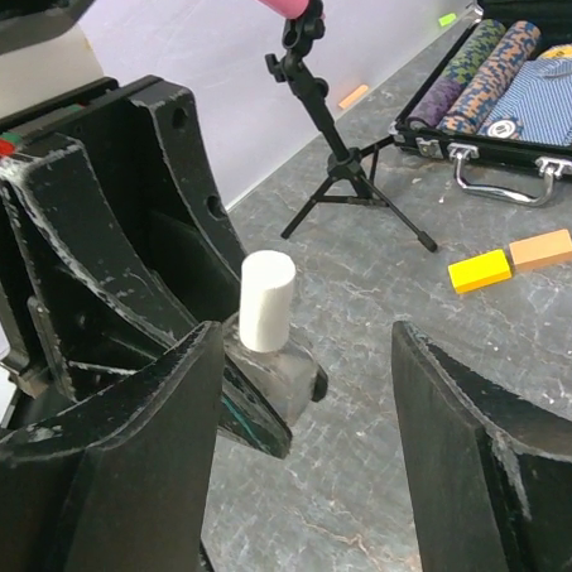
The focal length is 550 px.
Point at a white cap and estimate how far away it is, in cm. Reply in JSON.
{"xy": [269, 269], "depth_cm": 15.9}
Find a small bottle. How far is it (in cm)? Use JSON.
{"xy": [269, 351], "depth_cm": 17.4}
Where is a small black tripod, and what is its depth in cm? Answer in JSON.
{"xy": [306, 29], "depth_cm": 46.6}
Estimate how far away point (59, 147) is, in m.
0.14
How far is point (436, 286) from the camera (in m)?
0.51
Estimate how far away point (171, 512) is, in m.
0.09
